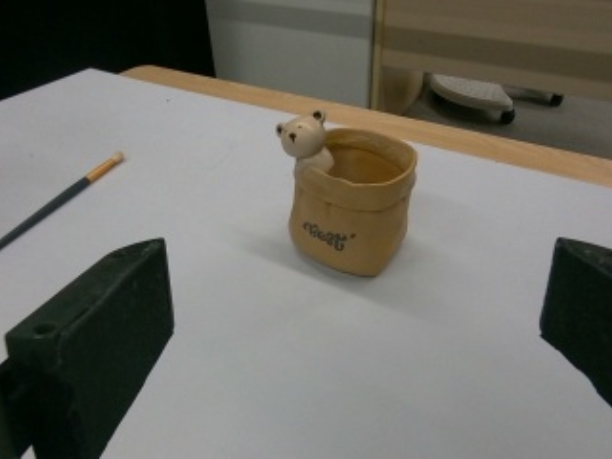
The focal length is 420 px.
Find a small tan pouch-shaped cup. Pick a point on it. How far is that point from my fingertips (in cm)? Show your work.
Where the fingertips would meet: pixel (351, 253), depth ≈ 11.2 cm
Small tan pouch-shaped cup: pixel (350, 201), depth ≈ 24.4 cm
Ahead = object depth - fingertip depth = 24.4 - 11.2 = 13.2 cm
Right of the fingertips ≈ 1.0 cm
Down from the fingertips ≈ -2.2 cm
Total distance = sqrt(ahead^2 + right^2 + down^2) = sqrt(13.2^2 + 1.0^2 + (-2.2)^2) = 13.4 cm
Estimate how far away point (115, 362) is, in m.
0.069
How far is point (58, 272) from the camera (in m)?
0.294
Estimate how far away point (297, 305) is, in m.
0.267
